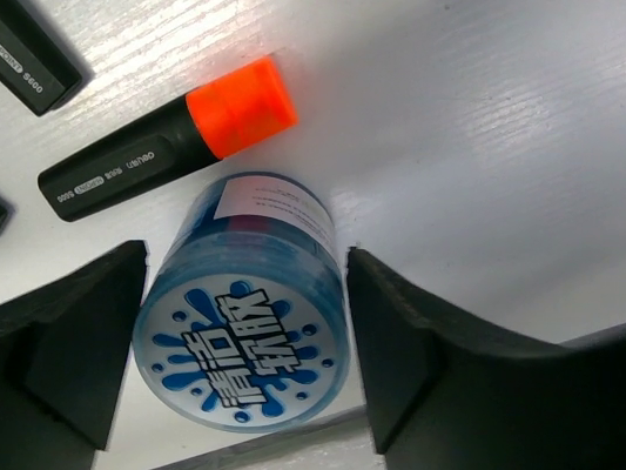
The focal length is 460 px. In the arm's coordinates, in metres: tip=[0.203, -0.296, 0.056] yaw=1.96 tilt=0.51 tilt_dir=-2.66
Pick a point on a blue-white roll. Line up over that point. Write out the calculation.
Blue-white roll: at (244, 347)
Going straight down, the gripper lands at: (243, 255)
Gap right in the image ≈ 0.002 m
Gap up in the image ≈ -0.016 m
Image right, in the arm's axes = (cos(yaw), sin(yaw)) = (cos(1.96), sin(1.96)) = (-0.379, 0.925)
Image up, in the arm's axes = (-sin(yaw), cos(yaw)) = (-0.925, -0.379)
Move = gap right × image right + gap up × image up = 0.002 × (-0.379, 0.925) + (-0.016) × (-0.925, -0.379) = (0.014, 0.008) m
Target = tip + move = (0.203, -0.296) + (0.014, 0.008) = (0.217, -0.288) m
Length of the move = √(0.014² + 0.008²) = 0.016 m
Lined up already (within 0.02 m)? 0.016 < 0.02, so yes
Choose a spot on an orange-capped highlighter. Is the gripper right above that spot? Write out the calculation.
Orange-capped highlighter: at (180, 147)
Going straight down, the gripper lands at: (243, 255)
Gap right in the image ≈ -0.025 m
Gap up in the image ≈ 0.029 m
Image right, in the arm's axes = (cos(yaw), sin(yaw)) = (cos(1.96), sin(1.96)) = (-0.379, 0.925)
Image up, in the arm's axes = (-sin(yaw), cos(yaw)) = (-0.925, -0.379)
Move = gap right × image right + gap up × image up = -0.025 × (-0.379, 0.925) + 0.029 × (-0.925, -0.379) = (-0.017, -0.034) m
Target = tip + move = (0.203, -0.296) + (-0.017, -0.034) = (0.186, -0.330) m
Length of the move = √((-0.017)² + (-0.034)²) = 0.038 m
Lined up (within 0.02 m)? 0.038 ≥ 0.02, so no
